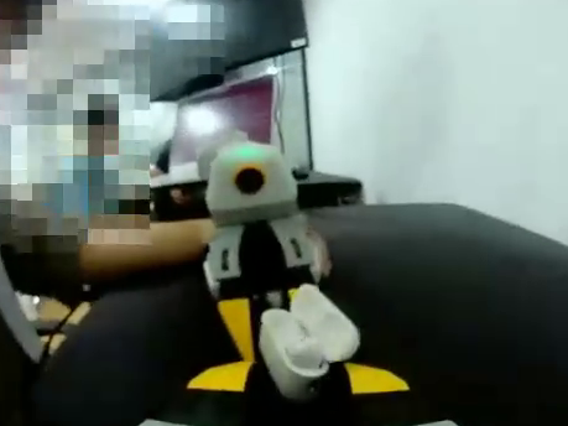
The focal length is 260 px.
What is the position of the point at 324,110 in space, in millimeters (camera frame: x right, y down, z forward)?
(281, -740, 1770)

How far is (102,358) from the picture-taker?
13.6 centimetres

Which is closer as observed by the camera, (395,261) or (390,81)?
(395,261)

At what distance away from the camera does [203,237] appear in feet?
1.01

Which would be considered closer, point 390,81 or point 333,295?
point 333,295

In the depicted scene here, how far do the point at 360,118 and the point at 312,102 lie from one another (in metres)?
1.09

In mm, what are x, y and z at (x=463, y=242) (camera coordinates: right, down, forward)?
(258, 35, 312)

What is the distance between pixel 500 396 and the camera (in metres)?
0.07

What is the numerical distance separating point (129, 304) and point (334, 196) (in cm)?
112.7

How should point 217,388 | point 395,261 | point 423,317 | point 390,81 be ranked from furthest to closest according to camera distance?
point 390,81 > point 395,261 > point 423,317 > point 217,388

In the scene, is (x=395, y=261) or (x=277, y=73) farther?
(x=277, y=73)

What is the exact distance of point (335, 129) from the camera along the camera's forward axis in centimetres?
158.7

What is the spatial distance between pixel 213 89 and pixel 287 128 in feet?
5.50

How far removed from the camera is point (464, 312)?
158 millimetres

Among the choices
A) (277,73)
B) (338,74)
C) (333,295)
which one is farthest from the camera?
(338,74)

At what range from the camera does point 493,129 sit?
42.0 centimetres

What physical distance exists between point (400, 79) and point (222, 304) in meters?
0.93

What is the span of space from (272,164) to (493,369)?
0.698 feet

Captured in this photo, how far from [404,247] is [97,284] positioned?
40.4cm

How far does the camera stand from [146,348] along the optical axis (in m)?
0.15

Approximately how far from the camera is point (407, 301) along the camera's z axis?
0.622 feet

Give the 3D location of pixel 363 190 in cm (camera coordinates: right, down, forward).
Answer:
(39.0, -11.9, 125.8)

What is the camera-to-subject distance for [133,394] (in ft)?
0.35
